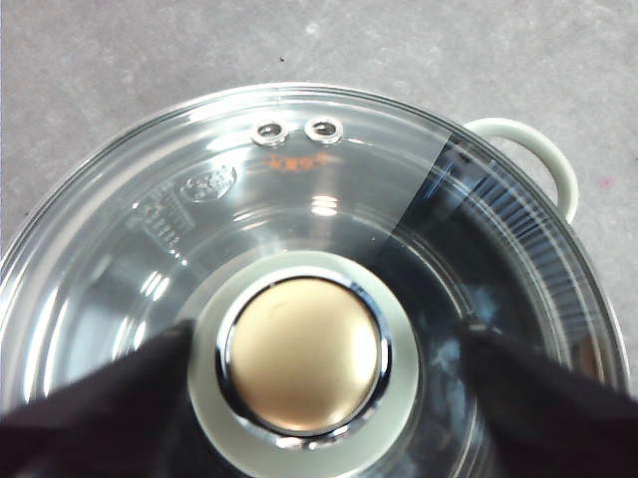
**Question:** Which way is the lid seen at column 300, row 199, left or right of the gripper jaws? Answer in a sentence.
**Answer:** Aligning the TCP with the lid seen at column 300, row 199 requires a shift to the left.

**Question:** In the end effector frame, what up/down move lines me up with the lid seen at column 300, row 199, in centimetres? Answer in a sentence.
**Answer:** Relative to where the jaws point in the wrist view, the lid seen at column 300, row 199 is 1.3 cm up.

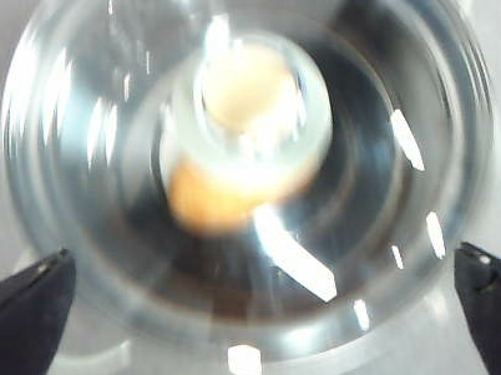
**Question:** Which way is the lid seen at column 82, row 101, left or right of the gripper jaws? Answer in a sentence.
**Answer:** Aligning the TCP with the lid seen at column 82, row 101 requires a shift to the left.

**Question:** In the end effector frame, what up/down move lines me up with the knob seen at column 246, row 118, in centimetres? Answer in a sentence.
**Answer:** Relative to where the jaws point in the wrist view, the knob seen at column 246, row 118 is 0.3 cm up.

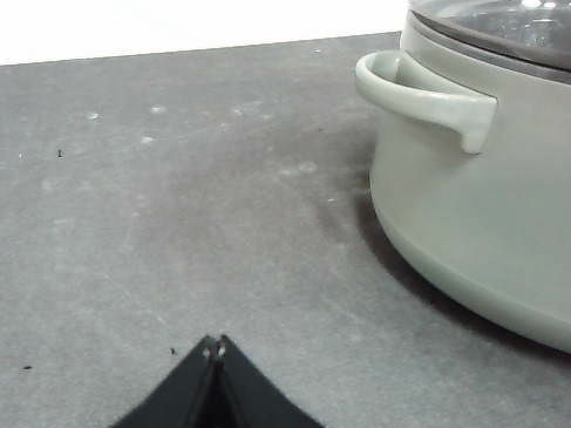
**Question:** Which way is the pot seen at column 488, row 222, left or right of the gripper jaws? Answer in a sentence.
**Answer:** Aligning the TCP with the pot seen at column 488, row 222 requires a shift to the right.

